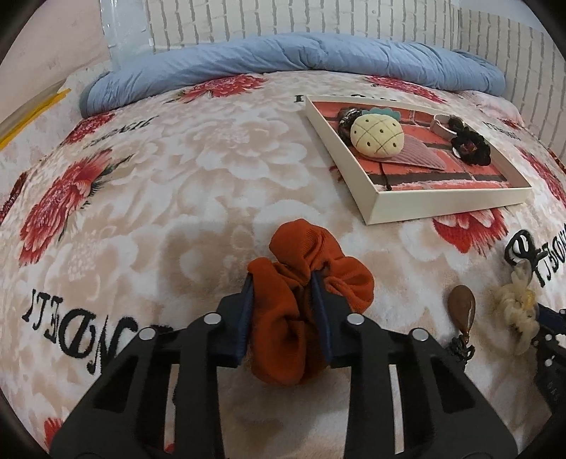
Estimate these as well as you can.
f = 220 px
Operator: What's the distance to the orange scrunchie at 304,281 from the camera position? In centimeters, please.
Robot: That's 10.7 cm.
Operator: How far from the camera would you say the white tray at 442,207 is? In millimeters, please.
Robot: Depth: 155 mm.
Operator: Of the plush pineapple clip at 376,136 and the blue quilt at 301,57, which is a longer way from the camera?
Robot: It's the blue quilt.
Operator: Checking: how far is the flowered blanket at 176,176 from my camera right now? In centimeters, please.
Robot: 21.5 cm, roughly.
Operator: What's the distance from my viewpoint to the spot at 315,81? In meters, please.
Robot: Approximately 0.480 m.
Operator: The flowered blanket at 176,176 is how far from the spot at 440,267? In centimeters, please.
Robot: Approximately 26.6 cm.
